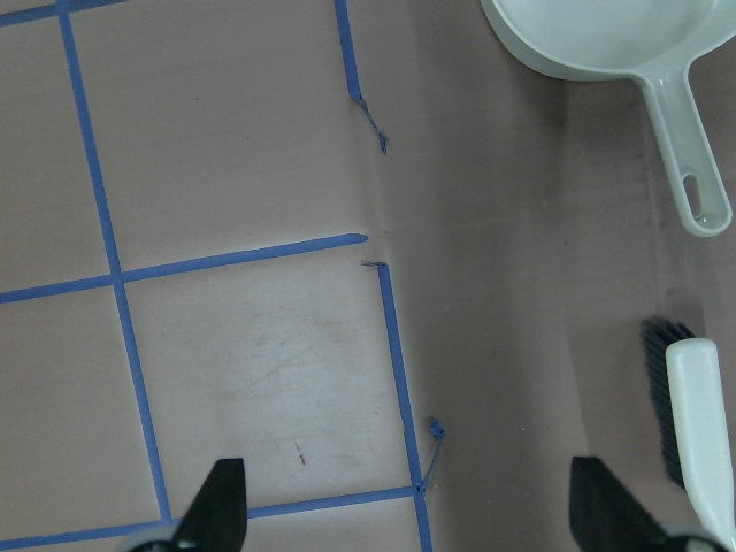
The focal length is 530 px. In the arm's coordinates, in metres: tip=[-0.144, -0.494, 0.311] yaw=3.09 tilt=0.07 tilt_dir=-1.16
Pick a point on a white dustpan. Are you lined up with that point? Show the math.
White dustpan: at (645, 40)
Where the gripper would land: (399, 324)
Gap right in the picture ≈ 0.212 m
Gap up in the picture ≈ 0.237 m
Picture right, in the arm's axes = (cos(yaw), sin(yaw)) = (cos(3.09), sin(3.09)) = (-0.999, 0.052)
Picture up, in the arm's axes = (-sin(yaw), cos(yaw)) = (-0.052, -0.999)
Move = gap right × picture right + gap up × picture up = 0.212 × (-0.999, 0.052) + 0.237 × (-0.052, -0.999) = (-0.224, -0.226) m
Target = tip + move = (-0.144, -0.494) + (-0.224, -0.226) = (-0.368, -0.720) m
Length of the move = √((-0.224)² + (-0.226)²) = 0.318 m
Lined up (within 0.02 m)? 0.318 ≥ 0.02, so no
